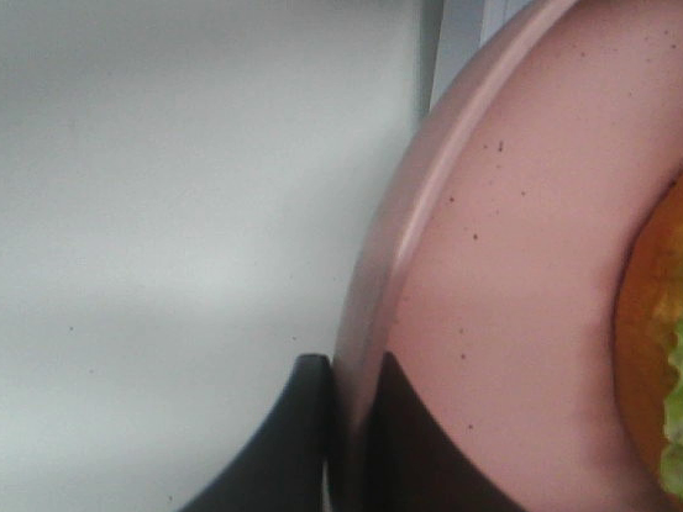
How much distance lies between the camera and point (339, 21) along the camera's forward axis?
226 millimetres

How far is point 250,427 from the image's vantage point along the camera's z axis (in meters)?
0.23

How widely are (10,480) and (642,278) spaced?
19.7cm

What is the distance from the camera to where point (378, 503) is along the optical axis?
8.5 centimetres

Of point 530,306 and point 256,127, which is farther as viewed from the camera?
point 256,127

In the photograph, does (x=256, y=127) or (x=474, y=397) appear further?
(x=256, y=127)

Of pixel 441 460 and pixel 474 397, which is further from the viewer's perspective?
pixel 474 397

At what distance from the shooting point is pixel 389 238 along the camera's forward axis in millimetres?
98

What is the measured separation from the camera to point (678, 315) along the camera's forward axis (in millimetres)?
134

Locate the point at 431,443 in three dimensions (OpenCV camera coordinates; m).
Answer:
(0.013, 0.026, 0.087)

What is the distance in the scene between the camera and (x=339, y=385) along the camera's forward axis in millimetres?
103

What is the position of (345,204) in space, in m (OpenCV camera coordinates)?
(0.001, -0.020, 0.234)

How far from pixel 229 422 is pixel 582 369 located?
131 millimetres

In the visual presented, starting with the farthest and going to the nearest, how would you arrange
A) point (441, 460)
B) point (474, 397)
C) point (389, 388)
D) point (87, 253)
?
point (87, 253), point (474, 397), point (389, 388), point (441, 460)

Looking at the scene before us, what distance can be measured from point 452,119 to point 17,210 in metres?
0.15

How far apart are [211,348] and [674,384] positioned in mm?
147

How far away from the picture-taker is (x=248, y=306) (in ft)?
0.74

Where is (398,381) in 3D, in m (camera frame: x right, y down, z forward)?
(0.010, 0.022, 0.108)

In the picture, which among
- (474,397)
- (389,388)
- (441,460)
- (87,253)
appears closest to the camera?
(441,460)

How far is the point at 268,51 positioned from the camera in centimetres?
21.8

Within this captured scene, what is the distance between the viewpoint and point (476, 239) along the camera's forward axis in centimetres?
12.8

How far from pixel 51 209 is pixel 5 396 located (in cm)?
6.1

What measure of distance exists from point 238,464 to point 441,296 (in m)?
0.06
